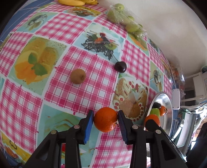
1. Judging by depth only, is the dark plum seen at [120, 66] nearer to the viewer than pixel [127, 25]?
yes
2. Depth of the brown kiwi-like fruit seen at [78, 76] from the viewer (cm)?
11.7 centimeters
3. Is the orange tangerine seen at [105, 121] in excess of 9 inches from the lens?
no
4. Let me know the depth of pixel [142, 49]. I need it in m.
0.243 meters
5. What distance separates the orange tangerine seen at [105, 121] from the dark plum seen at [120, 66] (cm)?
11.5 centimeters
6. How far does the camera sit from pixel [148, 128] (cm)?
10.6 centimeters
